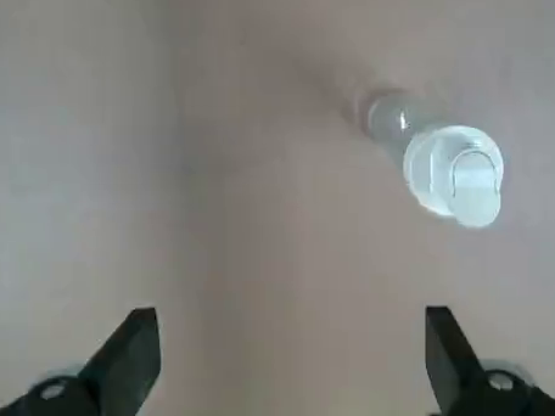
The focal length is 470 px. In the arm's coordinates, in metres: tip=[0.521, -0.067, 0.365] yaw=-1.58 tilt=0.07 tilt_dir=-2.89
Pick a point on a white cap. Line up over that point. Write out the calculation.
White cap: pixel (454, 163)
Where the gripper would land: (309, 137)
Offset right in the picture ≈ 0.086 m
Offset up in the picture ≈ 0.024 m, ignoring height (the point only appears below the landing spot because of the viewpoint)
Picture right, in the arm's axes = (cos(yaw), sin(yaw)) = (cos(-1.58), sin(-1.58)) = (-0.009, -1.000)
Picture up, in the arm's axes = (-sin(yaw), cos(yaw)) = (1.000, -0.009)
Move = offset right × picture right + offset up × picture up = 0.086 × (-0.009, -1.000) + 0.024 × (1.000, -0.009) = (0.023, -0.086) m
Target = tip + move = (0.521, -0.067) + (0.023, -0.086) = (0.544, -0.153) m
Distance to move = √(0.023² + (-0.086)²) = 0.089 m
Already lined up (within 0.02 m)? 0.089 ≥ 0.02, so no
